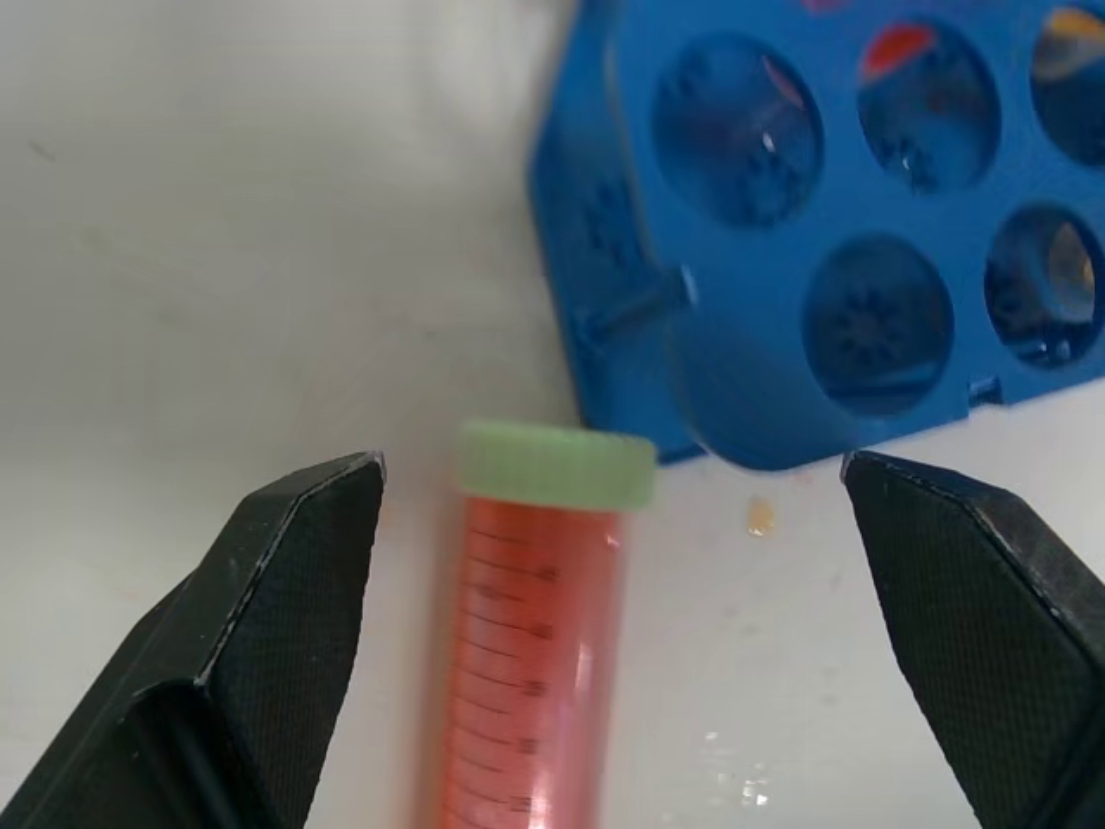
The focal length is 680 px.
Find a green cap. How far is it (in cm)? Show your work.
Pixel: (511, 461)
Endpoints: (460, 457), (653, 477)
Apparent size = √((653 - 460)² + (477 - 457)²) = 194 px
Physical size ≈ 3.5 cm
Distance = focal length · physical size / apparent size = 680 · 3.5 / 194 = 12.3 cm
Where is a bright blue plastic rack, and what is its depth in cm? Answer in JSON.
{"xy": [819, 215], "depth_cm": 10.6}
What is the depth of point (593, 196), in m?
0.128
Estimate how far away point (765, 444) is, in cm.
10.5
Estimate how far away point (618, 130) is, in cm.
9.9
